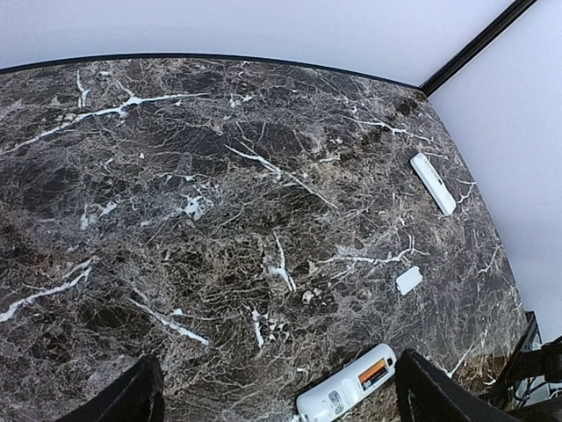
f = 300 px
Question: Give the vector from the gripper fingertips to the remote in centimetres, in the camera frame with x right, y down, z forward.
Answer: 7.3, 14.3, 17.8

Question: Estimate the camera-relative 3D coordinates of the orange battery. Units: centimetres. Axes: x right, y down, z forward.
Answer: 11.4, 18.3, 30.0

